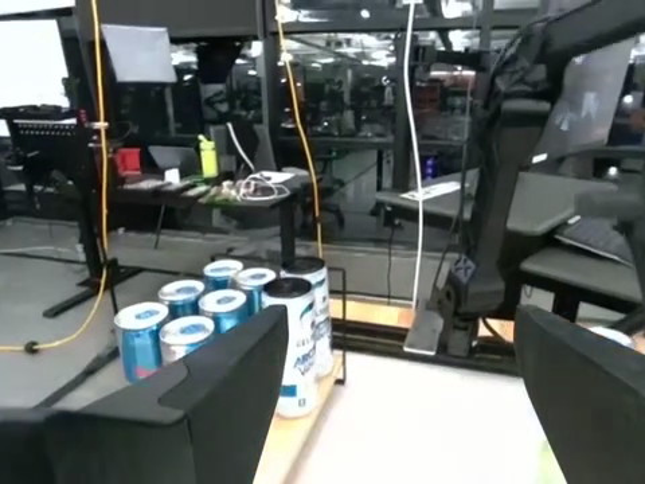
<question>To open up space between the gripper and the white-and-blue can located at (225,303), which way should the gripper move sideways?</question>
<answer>right</answer>
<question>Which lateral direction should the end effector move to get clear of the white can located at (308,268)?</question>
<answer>right</answer>
